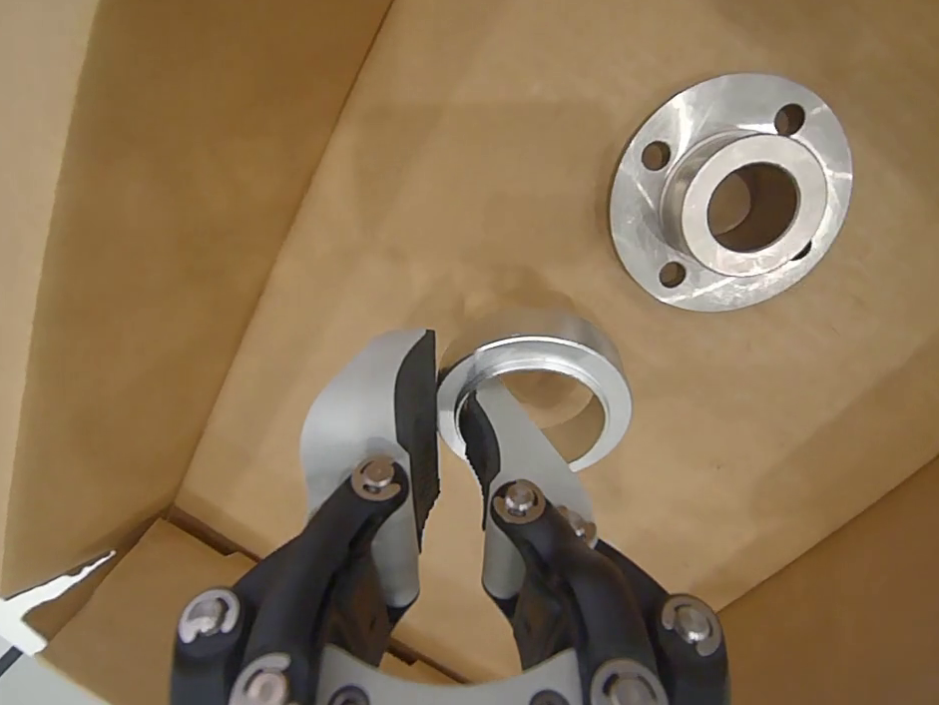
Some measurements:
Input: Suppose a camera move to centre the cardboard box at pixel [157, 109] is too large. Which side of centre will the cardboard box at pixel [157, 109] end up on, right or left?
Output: right
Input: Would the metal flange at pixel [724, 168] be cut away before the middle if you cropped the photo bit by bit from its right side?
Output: yes
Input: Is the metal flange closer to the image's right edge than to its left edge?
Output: yes
